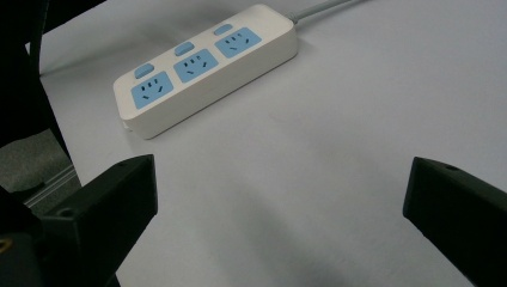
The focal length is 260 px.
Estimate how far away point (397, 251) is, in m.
0.133
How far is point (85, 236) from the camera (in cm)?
6.0
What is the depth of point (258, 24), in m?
0.232
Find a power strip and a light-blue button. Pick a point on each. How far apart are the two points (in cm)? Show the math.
Power strip: pixel (189, 77), depth ≈ 21.3 cm
Light-blue button: pixel (185, 47), depth ≈ 23.8 cm
Gap in the image plane ≈ 3.5 cm
Depth gap = 23.8 − 21.3 = 2.5 cm
Straight-line distance = √(gap in the image plane² + depth gap²) = √(3.5² + 2.5²) = 4.3 cm
